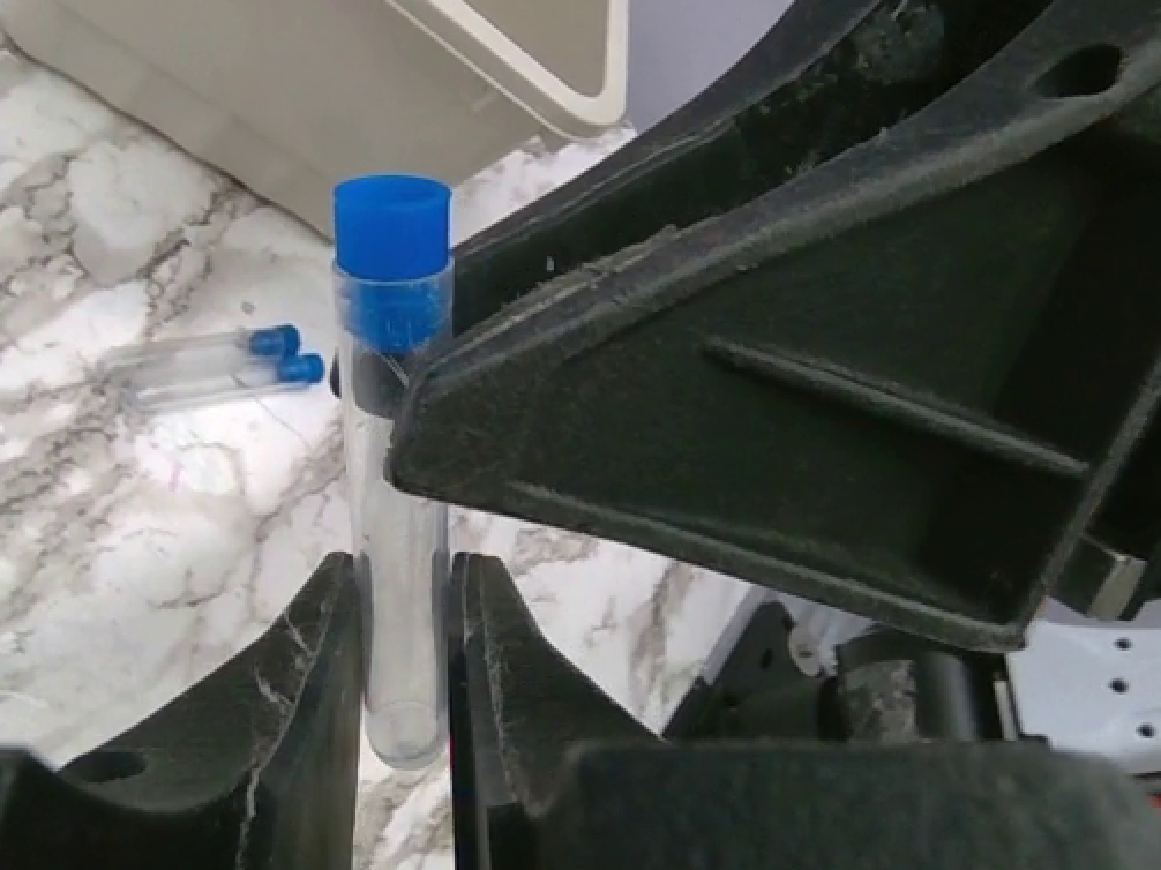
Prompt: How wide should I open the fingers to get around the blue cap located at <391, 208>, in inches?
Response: 0.5 inches.

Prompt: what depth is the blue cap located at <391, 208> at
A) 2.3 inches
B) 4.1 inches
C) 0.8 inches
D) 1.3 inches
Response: B) 4.1 inches

